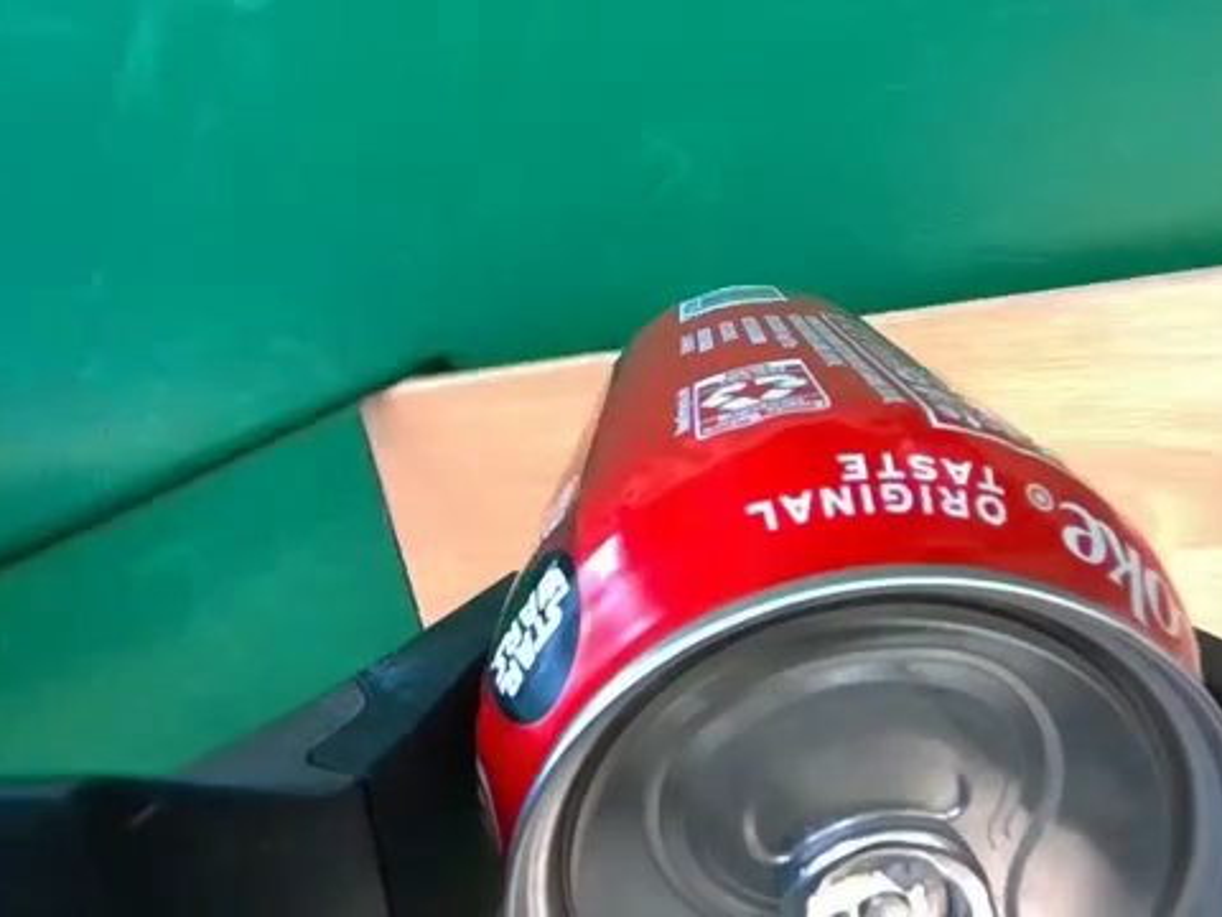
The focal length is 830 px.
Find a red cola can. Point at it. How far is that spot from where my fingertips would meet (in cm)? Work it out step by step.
Where the fingertips would meet: pixel (806, 610), depth ~ 11.0 cm
Red cola can: pixel (851, 709), depth ~ 6.9 cm
Forward = object depth - fingertip depth = 6.9 - 11.0 = -4.1 cm
Right of the fingertips ~ 0.0 cm
Down from the fingertips ~ 0.1 cm
Straight-line distance = sqrt(forward**2 + right**2 + down**2) = sqrt((-4.1)**2 + 0.0**2 + 0.1**2) = 4.1 cm
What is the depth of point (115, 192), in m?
0.246
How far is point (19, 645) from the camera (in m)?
0.292
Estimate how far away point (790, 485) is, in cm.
6.9
